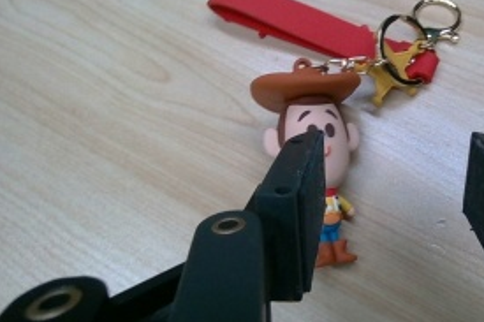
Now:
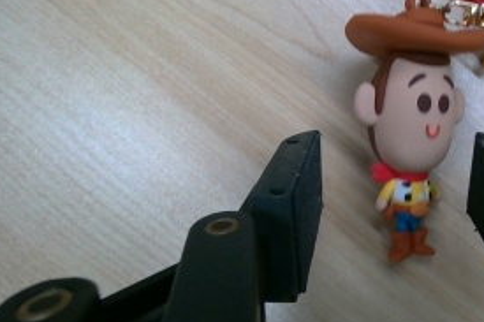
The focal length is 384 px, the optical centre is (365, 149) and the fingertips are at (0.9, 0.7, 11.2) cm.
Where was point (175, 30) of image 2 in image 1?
[137, 128]
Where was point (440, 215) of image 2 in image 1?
[355, 226]
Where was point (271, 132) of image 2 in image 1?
[214, 188]
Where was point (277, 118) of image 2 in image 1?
[217, 176]
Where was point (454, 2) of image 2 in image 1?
[330, 61]
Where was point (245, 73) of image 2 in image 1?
[191, 147]
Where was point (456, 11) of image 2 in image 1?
[333, 67]
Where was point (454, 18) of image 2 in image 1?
[333, 71]
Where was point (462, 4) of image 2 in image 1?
[335, 61]
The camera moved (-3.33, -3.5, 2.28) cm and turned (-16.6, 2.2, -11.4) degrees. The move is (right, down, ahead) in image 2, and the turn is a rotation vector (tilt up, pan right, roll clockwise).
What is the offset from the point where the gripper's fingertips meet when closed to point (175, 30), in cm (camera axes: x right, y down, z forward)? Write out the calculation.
In image 1: (137, 128)
Lens distortion: small
Corrected for the turn = (137, 128) rotated by (16.6, -2.2, 11.4) degrees = (118, -43)
Shift in y = -43 - 30 = -73 px
Pixels from centre = -43 - 149 = -192 px
Depth = (focal length × move down - pixels from centre × move ahead) / shift = (384 × (-3.5) - (-192) × 2.28) / (-73) = (-1344 - (-437.76)) / (-73) = -906.24 / (-73) = 12.4 cm
Right of the camera = (x - centre x) × depth / focal length = (175 - 365) × 12.4 / 384 = -6.1 cm
Down from the camera = (y - centre y) × depth / focal length = (30 - 149) × 12.4 / 384 = -3.8 cm
From the fingertips = (right, down, depth) - fingertips = (-6.1, -3.8, 12.4) - (0.9, 0.7, 11.2) = (-7.0, -4.5, 1.2) cm
If I closed now, would that point be between the fingertips? no
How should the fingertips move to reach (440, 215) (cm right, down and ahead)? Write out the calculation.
In image 1: (355, 226)
Lens distortion: small
Corrected for the turn = (355, 226) rotated by (16.6, -2.2, 11.4) degrees = (337, 109)
Shift in y = 109 - 215 = -106 px
Pixels from centre = 109 - 149 = -40 px
Depth = (focal length × move down - pixels from centre × move ahead) / shift = (384 × (-3.5) - (-40) × 2.28) / (-106) = (-1344 - (-91.2)) / (-106) = -1252.8 / (-106) = 11.8 cm
Right of the camera = (x - centre x) × depth / focal length = (440 - 365) × 11.8 / 384 = 2.3 cm
Down from the camera = (y - centre y) × depth / focal length = (215 - 149) × 11.8 / 384 = 2.0 cm
From the fingertips = (right, down, depth) - fingertips = (2.3, 2.0, 11.8) - (0.9, 0.7, 11.2) = (1.4, 1.3, 0.6) cm
If I closed now, would that point be between the fingertips? maybe
